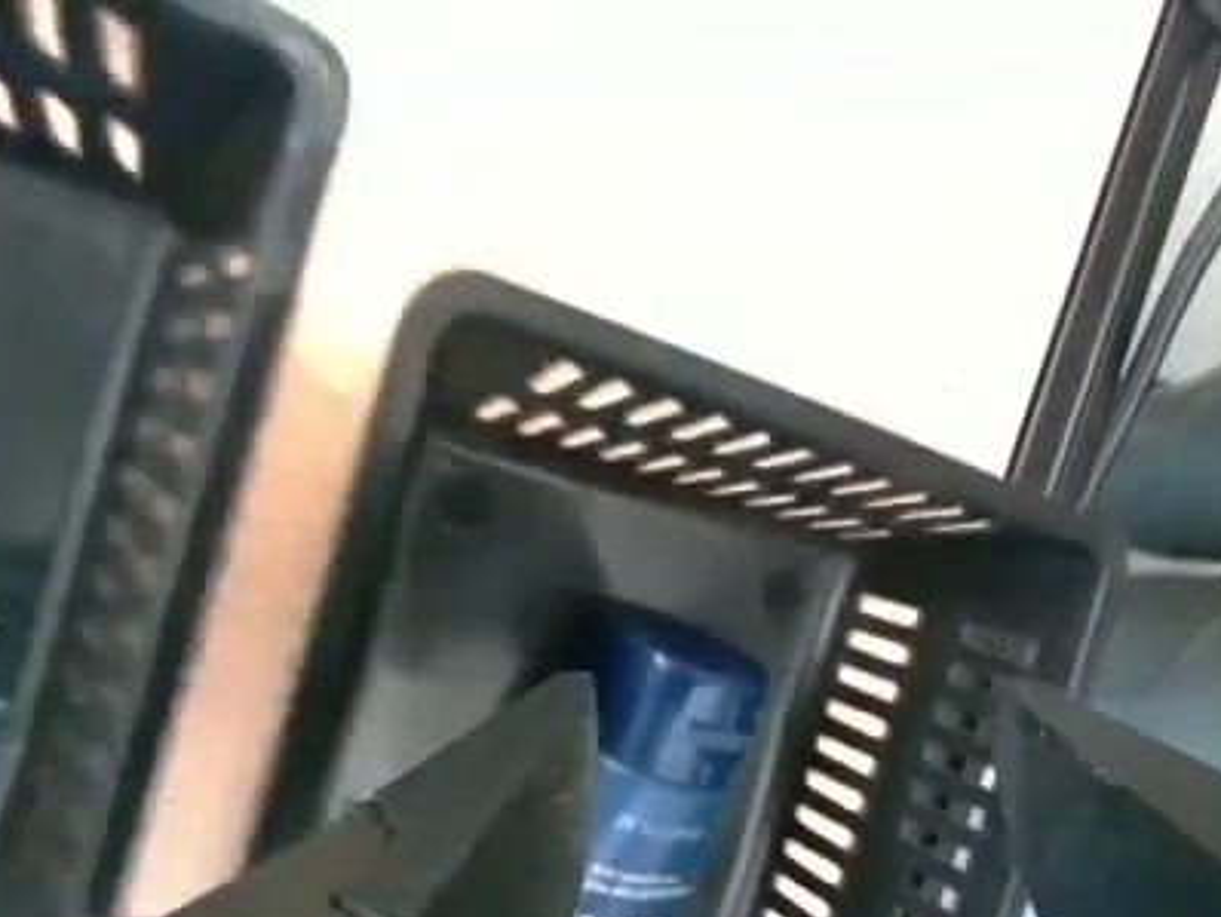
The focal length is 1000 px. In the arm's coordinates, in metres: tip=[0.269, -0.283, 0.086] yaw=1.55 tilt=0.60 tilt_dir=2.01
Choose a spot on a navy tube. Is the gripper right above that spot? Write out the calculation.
Navy tube: pixel (648, 829)
Spot straight below the gripper: (608, 663)
Offset right in the image ~ 0.008 m
Offset up in the image ~ -0.027 m
Image right, in the arm's axes = (cos(yaw), sin(yaw)) = (cos(1.55), sin(1.55)) = (0.021, 1.000)
Image up, in the arm's axes = (-sin(yaw), cos(yaw)) = (-1.000, 0.021)
Move = offset right * image right + offset up * image up = 0.008 * (0.021, 1.000) + (-0.027) * (-1.000, 0.021) = (0.027, 0.007) m
New position = tip + move = (0.269, -0.283) + (0.027, 0.007) = (0.296, -0.276) m
Distance to move = sqrt(0.027**2 + 0.007**2) = 0.028 m
Lined up (within 0.02 m)? 0.028 >= 0.02, so no
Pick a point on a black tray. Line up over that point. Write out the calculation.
Black tray: pixel (728, 489)
Spot straight below the gripper: (608, 663)
Offset right in the image ~ 0.022 m
Offset up in the image ~ 0.026 m
Image right, in the arm's axes = (cos(yaw), sin(yaw)) = (cos(1.55), sin(1.55)) = (0.021, 1.000)
Image up, in the arm's axes = (-sin(yaw), cos(yaw)) = (-1.000, 0.021)
Move = offset right * image right + offset up * image up = 0.022 * (0.021, 1.000) + 0.026 * (-1.000, 0.021) = (-0.026, 0.023) m
New position = tip + move = (0.269, -0.283) + (-0.026, 0.023) = (0.243, -0.260) m
Distance to move = sqrt((-0.026)**2 + 0.023**2) = 0.035 m
Lined up before moving (within 0.02 m)? 0.035 >= 0.02, so no
